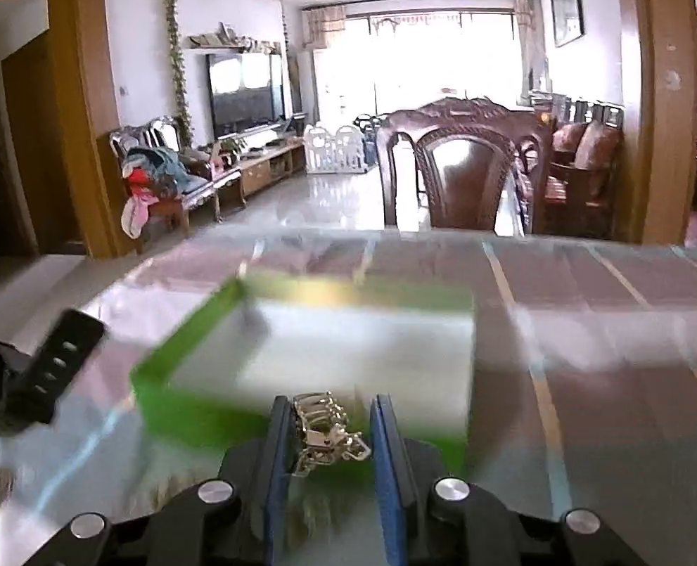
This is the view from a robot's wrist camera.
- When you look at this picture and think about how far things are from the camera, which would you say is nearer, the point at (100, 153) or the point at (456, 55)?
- The point at (100, 153).
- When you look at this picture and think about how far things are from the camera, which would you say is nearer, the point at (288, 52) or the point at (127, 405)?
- The point at (127, 405).
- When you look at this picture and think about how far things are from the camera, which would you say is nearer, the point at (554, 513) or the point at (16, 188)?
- The point at (554, 513).
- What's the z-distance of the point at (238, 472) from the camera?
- 0.08 m.
